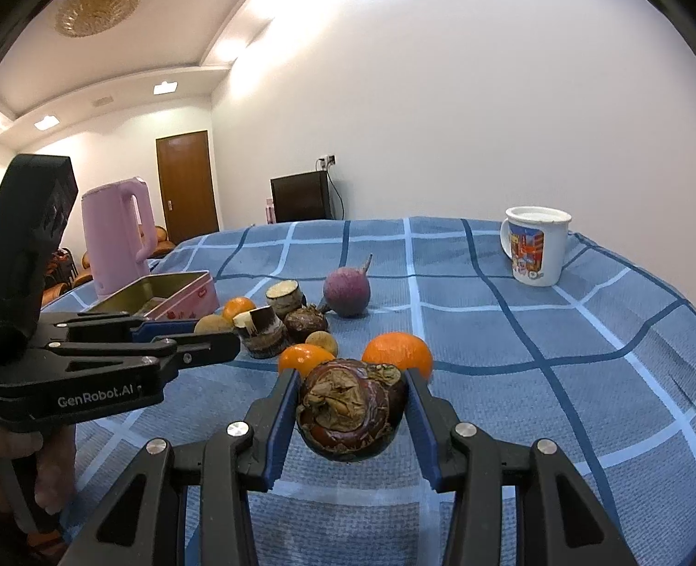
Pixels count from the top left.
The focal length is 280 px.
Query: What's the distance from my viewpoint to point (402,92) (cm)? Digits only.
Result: 129.0
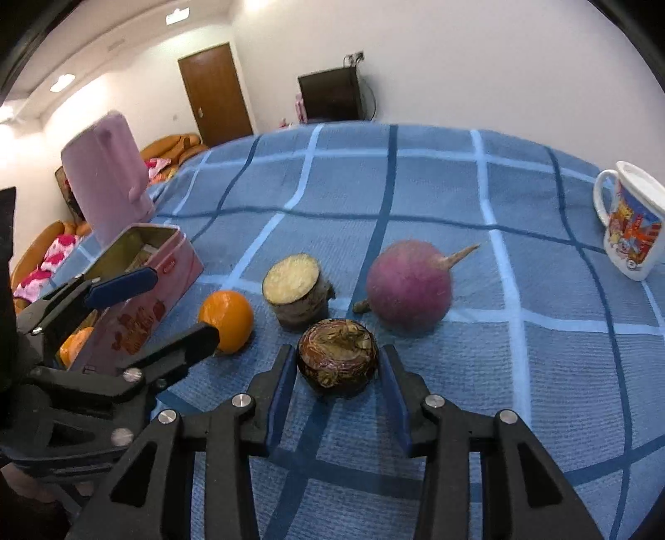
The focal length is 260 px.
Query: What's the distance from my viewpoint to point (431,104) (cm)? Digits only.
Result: 105.0
